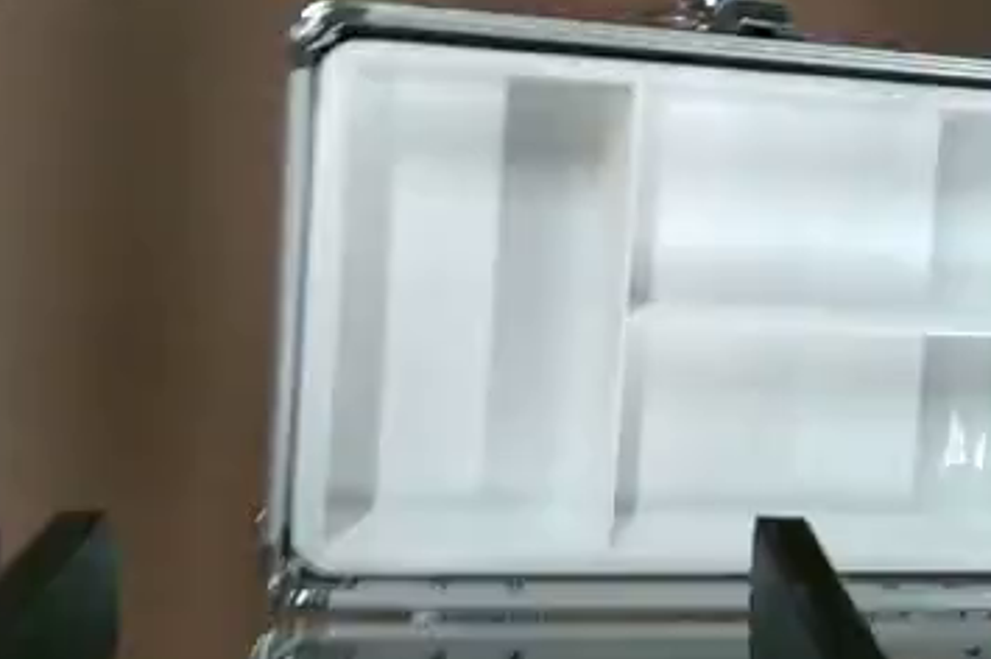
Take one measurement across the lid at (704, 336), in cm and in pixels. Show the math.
Actual span ~ 16.1 cm
Endpoints: (686, 608), (725, 34)
Span in pixels = sqrt((725 - 686)**2 + (608 - 34)**2) = 575 px
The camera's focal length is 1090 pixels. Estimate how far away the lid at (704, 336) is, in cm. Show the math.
Distance = focal length * actual span / span in pixels = 1090 * 16.1 / 575 = 30.5 cm
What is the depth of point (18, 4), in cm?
38.0
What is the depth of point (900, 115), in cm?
34.7
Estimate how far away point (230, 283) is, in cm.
39.3
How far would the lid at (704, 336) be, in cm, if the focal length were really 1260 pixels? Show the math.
Distance = focal length * actual span / span in pixels = 1260 * 16.1 / 575 = 35.3 cm
